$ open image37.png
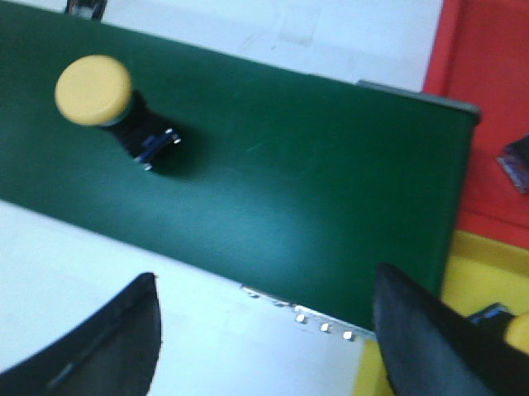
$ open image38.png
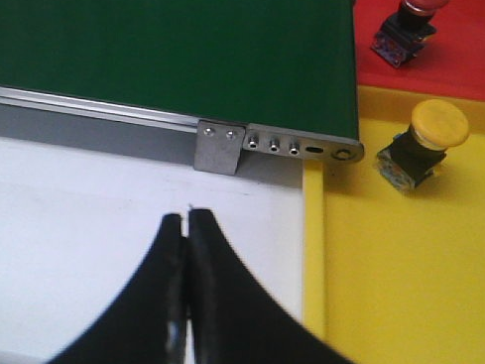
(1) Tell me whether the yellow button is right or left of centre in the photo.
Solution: right
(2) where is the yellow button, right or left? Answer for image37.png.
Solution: left
